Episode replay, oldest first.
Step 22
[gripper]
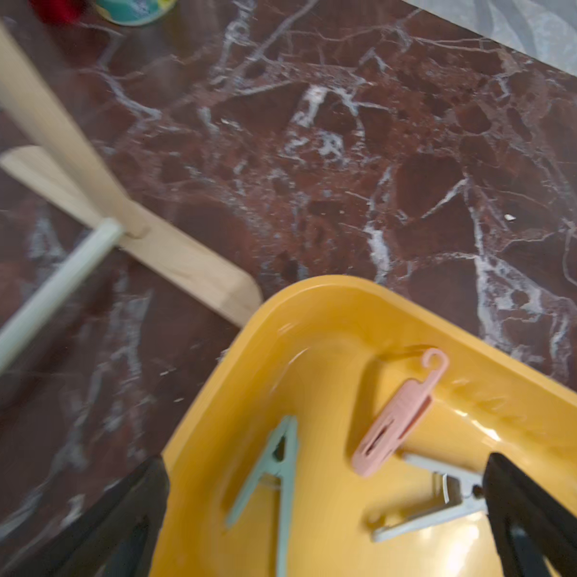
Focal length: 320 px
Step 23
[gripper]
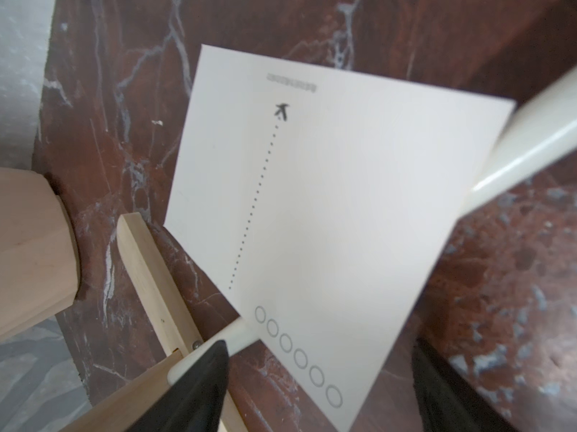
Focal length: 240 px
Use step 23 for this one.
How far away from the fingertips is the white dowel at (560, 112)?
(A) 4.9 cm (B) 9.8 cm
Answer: (B)
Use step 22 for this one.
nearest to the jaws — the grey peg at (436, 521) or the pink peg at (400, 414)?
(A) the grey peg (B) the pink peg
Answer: (B)
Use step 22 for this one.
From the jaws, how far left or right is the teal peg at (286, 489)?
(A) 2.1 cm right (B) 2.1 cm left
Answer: (B)
